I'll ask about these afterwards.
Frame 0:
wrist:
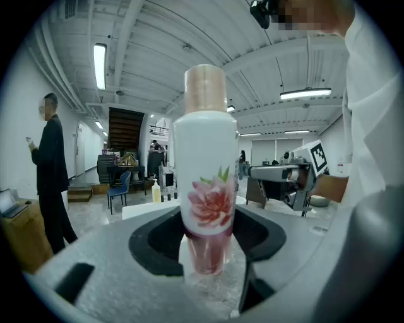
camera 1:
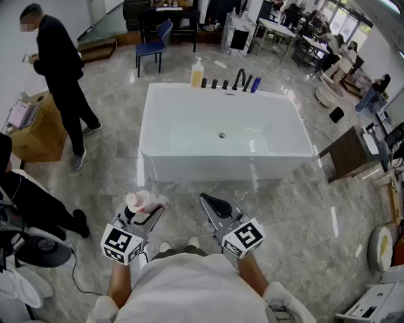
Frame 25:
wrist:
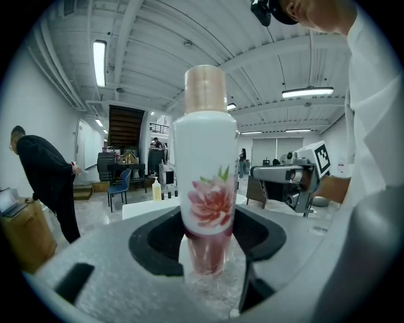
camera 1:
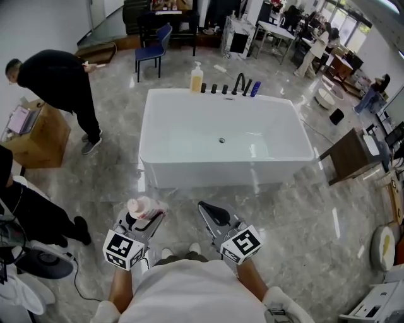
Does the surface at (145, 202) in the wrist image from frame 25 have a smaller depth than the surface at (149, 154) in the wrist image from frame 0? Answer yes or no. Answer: yes
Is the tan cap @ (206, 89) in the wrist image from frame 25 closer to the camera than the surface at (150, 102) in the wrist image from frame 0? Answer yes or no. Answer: yes
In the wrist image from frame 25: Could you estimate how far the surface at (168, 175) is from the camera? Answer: 3.0 meters
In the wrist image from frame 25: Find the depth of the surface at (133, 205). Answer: 0.9 meters
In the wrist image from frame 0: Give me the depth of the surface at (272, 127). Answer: 4.0 meters
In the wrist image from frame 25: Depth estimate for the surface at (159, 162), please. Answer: 3.4 meters
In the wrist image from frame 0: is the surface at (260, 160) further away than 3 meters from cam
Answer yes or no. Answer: yes
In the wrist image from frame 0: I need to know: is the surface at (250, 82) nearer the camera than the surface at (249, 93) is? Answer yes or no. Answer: yes
